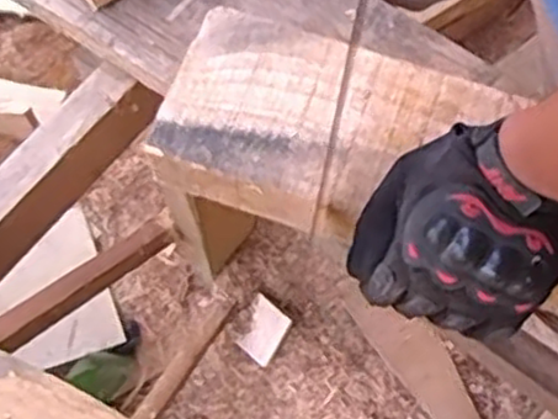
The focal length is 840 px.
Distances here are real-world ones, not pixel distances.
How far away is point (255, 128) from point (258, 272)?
2.325 ft

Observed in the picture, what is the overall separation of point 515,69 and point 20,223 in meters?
0.90

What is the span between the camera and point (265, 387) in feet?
4.14

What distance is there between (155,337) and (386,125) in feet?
2.80

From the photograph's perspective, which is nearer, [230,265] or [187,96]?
[187,96]

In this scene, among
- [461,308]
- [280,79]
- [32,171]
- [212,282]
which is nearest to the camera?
[461,308]

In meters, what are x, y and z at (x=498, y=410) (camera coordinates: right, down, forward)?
(0.315, 0.289, 1.201)

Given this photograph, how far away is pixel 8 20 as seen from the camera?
140.6 cm

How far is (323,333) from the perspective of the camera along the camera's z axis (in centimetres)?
124.0

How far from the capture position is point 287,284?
4.101 ft

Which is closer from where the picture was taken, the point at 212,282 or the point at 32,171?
the point at 32,171

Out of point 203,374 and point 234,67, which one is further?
point 203,374

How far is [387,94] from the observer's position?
0.56 meters

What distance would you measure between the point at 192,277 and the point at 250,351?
152 millimetres

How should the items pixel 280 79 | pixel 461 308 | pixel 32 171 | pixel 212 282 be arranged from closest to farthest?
pixel 461 308 < pixel 280 79 < pixel 32 171 < pixel 212 282

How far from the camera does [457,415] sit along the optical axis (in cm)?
119.8

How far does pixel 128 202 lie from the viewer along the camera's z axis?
1.29m

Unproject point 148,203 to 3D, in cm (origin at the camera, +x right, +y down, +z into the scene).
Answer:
(-20.0, -0.8, 129.8)

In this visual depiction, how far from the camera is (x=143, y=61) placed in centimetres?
63.7

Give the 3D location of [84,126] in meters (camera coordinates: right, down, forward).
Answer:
(-0.149, -0.064, 0.649)

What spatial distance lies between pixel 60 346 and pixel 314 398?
0.40 meters

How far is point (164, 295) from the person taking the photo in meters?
1.31

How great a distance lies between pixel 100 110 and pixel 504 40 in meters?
0.90
